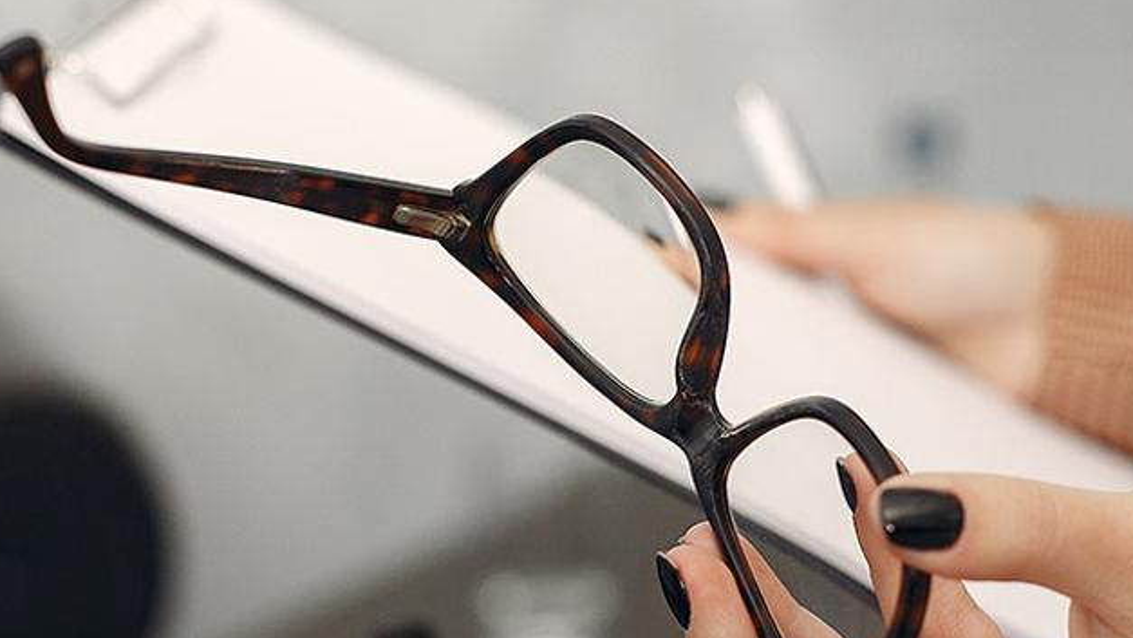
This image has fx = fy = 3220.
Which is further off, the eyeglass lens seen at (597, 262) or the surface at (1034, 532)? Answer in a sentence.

Looking at the eyeglass lens seen at (597, 262) and the surface at (1034, 532), the one further back is the eyeglass lens seen at (597, 262).

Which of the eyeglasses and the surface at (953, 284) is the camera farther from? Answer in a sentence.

Comparing the surface at (953, 284) and the eyeglasses, the more distant object is the surface at (953, 284).

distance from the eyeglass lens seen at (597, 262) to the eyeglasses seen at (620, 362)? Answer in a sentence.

In the real scene, the eyeglass lens seen at (597, 262) and the eyeglasses seen at (620, 362) are separated by 22 mm, point to point.

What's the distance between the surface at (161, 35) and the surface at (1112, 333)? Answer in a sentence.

The direct distance between the surface at (161, 35) and the surface at (1112, 333) works out to 272 mm.

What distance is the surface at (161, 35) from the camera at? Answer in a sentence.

The image puts the surface at (161, 35) at a depth of 733 mm.

